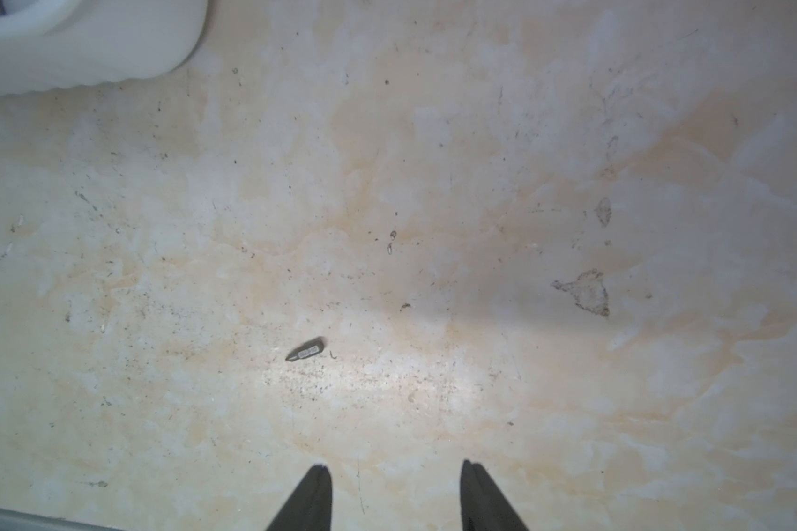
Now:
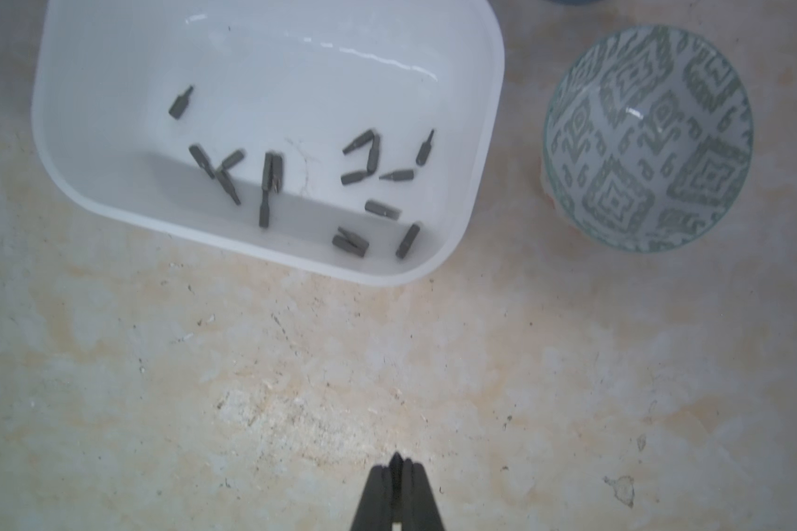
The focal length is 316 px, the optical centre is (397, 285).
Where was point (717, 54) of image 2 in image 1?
out of view
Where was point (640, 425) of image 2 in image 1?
[596, 186]
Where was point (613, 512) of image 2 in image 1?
[579, 329]
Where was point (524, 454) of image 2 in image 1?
[427, 279]
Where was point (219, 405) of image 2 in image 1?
[67, 318]
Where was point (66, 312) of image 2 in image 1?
out of view
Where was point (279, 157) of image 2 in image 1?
out of view
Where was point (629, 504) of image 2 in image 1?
[603, 311]
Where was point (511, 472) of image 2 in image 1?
[416, 308]
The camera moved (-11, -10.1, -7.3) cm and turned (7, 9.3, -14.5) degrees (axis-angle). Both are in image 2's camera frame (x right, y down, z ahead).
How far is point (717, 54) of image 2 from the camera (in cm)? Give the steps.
In image 1: out of view, so can't triangulate
Depth by eye ≈ 17.7 cm
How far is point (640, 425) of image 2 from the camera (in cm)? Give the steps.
In image 1: (596, 186)
Lens distortion: small, but non-square pixels can throw off triangulation
Depth by eye ≈ 23.8 cm
